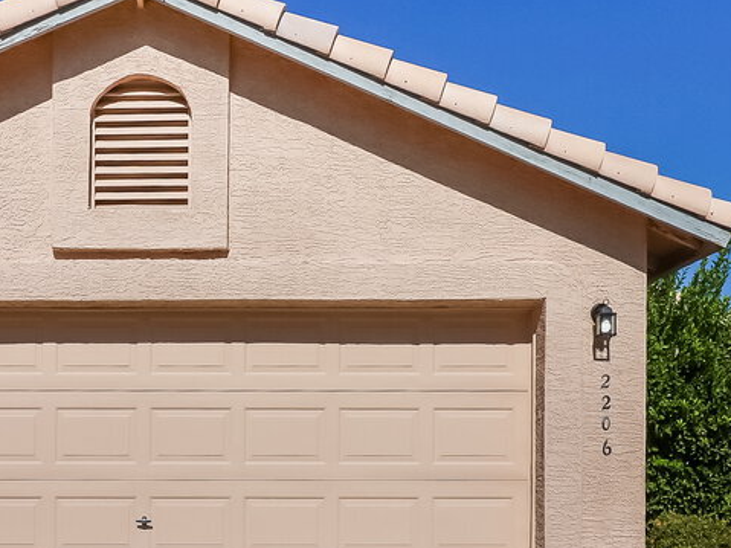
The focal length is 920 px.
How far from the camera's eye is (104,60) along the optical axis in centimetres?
643

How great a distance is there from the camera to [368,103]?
6.68 meters

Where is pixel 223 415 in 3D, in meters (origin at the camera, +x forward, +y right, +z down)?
(6.53, -1.02, 1.02)

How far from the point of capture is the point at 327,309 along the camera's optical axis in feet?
21.8

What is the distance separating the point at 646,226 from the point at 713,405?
4610mm

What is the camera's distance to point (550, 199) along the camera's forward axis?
677cm

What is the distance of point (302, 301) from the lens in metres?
6.49

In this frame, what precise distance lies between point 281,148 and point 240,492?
246cm

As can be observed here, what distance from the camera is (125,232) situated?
628 centimetres

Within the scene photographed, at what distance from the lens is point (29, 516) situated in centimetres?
625

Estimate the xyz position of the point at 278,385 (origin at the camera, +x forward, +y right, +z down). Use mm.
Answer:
(6608, -630, 803)

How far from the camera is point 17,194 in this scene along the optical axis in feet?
20.4

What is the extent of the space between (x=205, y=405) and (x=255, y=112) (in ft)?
6.95

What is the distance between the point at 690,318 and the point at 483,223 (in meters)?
5.44

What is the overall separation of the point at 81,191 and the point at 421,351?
105 inches

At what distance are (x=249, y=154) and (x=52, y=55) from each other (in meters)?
1.57

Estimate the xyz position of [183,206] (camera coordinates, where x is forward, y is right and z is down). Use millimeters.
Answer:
(6386, -1272, -473)

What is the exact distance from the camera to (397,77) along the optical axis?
6.43 metres
